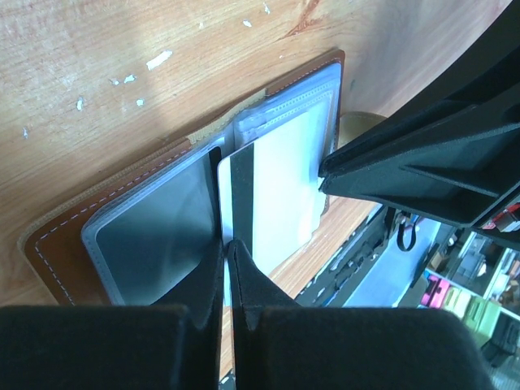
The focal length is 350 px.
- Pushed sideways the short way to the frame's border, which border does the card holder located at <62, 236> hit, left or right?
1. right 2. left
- 2. left
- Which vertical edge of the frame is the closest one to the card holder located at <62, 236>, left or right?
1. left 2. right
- 1. left
